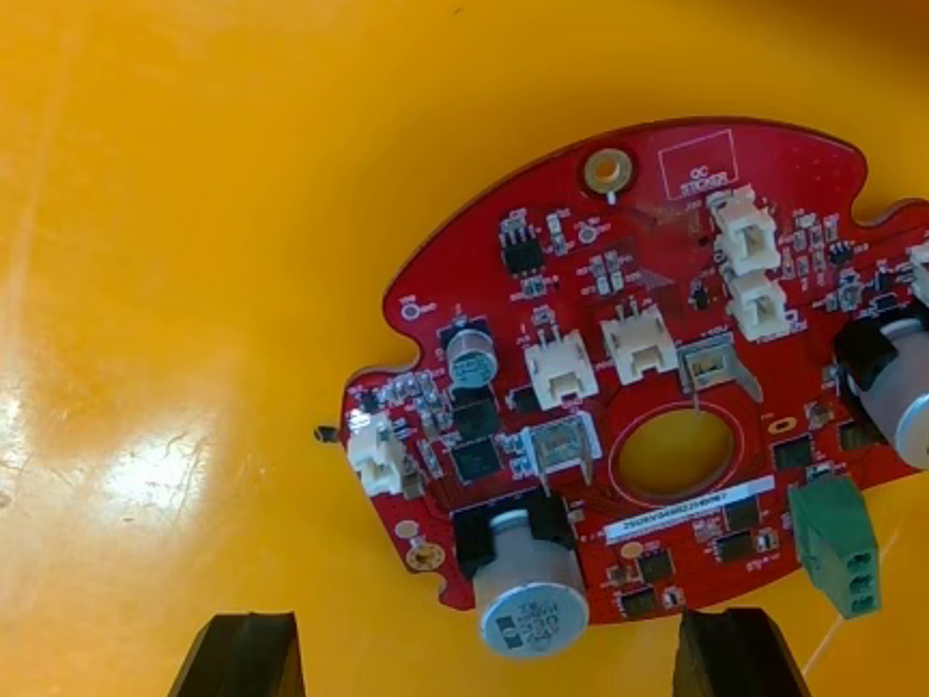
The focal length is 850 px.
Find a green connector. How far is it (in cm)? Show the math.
Position in the image: (837, 541)
Edge pixels: (825, 477), (849, 617)
Size in the image = sqrt((849 - 825)**2 + (617 - 477)**2) = 142 px
True size ~ 2.1 cm
Distance from the camera = focal length * true size / size in the image = 850 * 2.1 / 142 = 12.6 cm
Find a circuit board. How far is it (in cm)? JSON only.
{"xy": [547, 325], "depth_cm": 11.4}
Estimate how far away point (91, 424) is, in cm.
13.0
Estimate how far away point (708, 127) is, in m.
0.105
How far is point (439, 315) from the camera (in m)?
0.113
